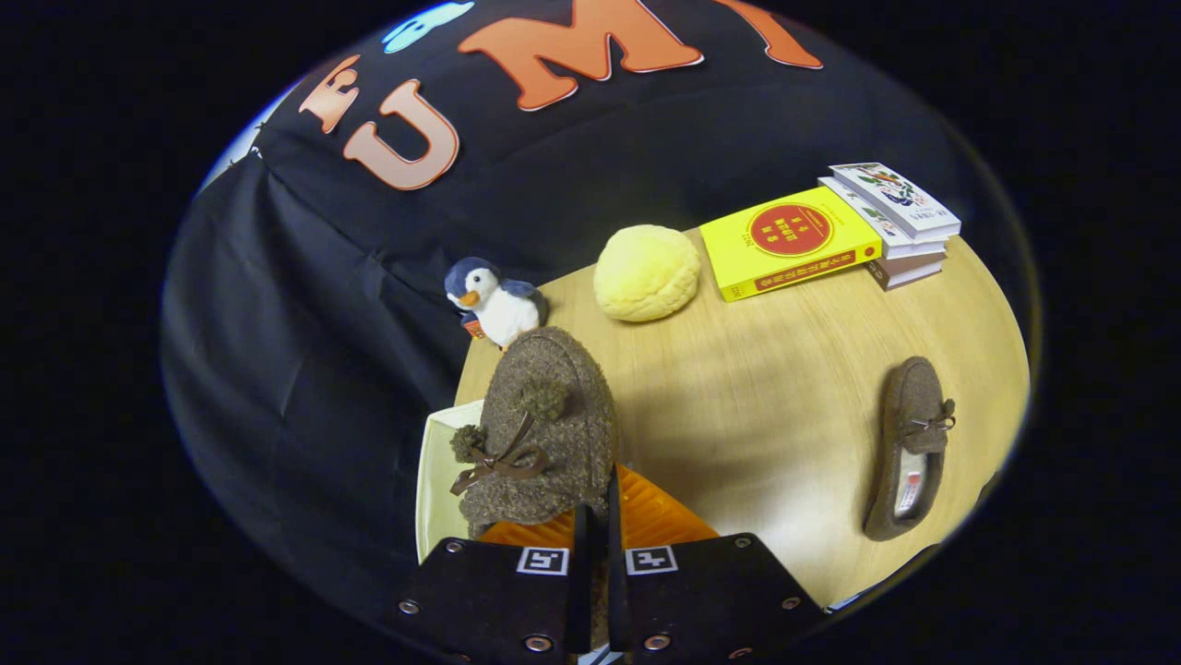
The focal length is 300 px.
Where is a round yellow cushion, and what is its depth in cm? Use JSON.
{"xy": [650, 261], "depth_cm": 38.9}
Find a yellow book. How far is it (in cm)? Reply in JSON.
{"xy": [801, 236], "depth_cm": 35.0}
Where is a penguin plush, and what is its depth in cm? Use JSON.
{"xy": [506, 303], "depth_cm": 51.8}
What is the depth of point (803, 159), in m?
0.399
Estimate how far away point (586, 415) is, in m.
0.132
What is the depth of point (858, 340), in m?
0.287
